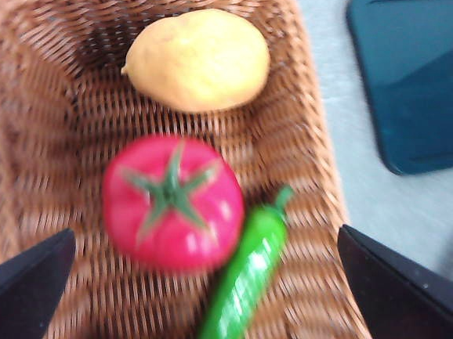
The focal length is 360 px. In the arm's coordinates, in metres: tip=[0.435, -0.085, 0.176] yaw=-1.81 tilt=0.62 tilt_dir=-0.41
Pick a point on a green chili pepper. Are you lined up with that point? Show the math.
Green chili pepper: pixel (249, 272)
Going straight down, the gripper lands at: (195, 239)
Error right in the picture: about 0.038 m
Error up in the picture: about -0.021 m
Picture right, in the arm's axes = (cos(yaw), sin(yaw)) = (cos(-1.81), sin(-1.81)) = (-0.237, -0.972)
Picture up, in the arm's axes = (-sin(yaw), cos(yaw)) = (0.972, -0.237)
Move = error right * picture right + error up * picture up = 0.038 * (-0.237, -0.972) + (-0.021) * (0.972, -0.237) = (-0.029, -0.032) m
Goal = tip + move = (0.435, -0.085) + (-0.029, -0.032) = (0.406, -0.117) m
Length of the move = sqrt((-0.029)^2 + (-0.032)^2) = 0.043 m
Lined up (within 0.02 m)? 0.043 >= 0.02, so no
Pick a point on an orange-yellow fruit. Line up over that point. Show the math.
Orange-yellow fruit: pixel (198, 59)
Going straight down, the gripper lands at: (195, 239)
Error right in the picture: about 0.002 m
Error up in the picture: about 0.103 m
Picture right, in the arm's axes = (cos(yaw), sin(yaw)) = (cos(-1.81), sin(-1.81)) = (-0.237, -0.972)
Picture up, in the arm's axes = (-sin(yaw), cos(yaw)) = (0.972, -0.237)
Move = error right * picture right + error up * picture up = 0.002 * (-0.237, -0.972) + 0.103 * (0.972, -0.237) = (0.100, -0.026) m
Goal = tip + move = (0.435, -0.085) + (0.100, -0.026) = (0.535, -0.111) m
Length of the move = sqrt(0.100^2 + (-0.026)^2) = 0.103 m
Lined up to begin with (within 0.02 m)? 0.103 >= 0.02, so no
